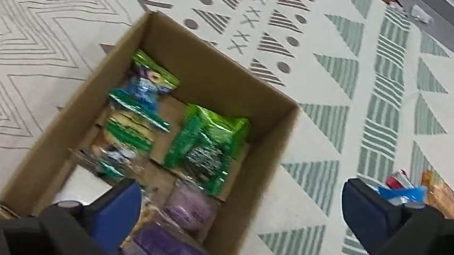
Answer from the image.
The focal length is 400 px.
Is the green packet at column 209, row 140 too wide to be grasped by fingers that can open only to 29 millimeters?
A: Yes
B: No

A

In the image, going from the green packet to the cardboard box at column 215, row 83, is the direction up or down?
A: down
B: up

B

